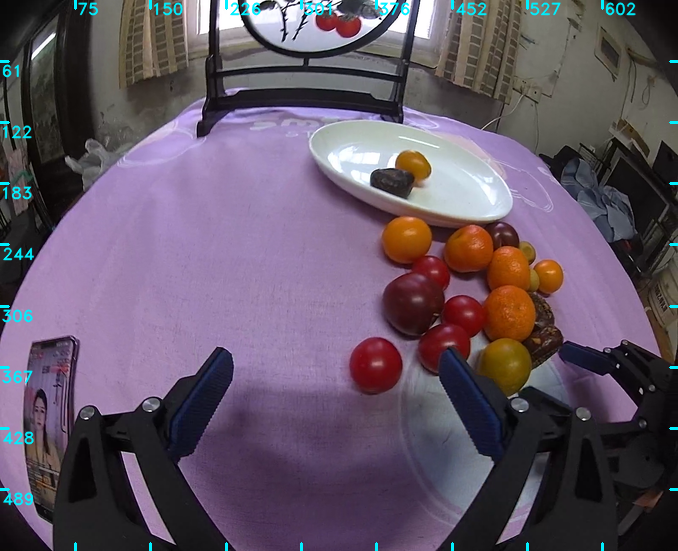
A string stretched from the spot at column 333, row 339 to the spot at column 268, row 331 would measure 4.1 centimeters.
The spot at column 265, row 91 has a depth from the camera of 37.7 centimeters.
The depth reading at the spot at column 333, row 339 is 16.0 centimeters.
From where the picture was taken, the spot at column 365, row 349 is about 13.3 centimeters away.
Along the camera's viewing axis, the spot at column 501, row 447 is 5.2 centimeters out.
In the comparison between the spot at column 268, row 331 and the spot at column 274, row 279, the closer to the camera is the spot at column 268, row 331.
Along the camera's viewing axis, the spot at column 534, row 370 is 15.3 centimeters out.
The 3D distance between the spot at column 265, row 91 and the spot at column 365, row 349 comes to 47.7 centimeters.
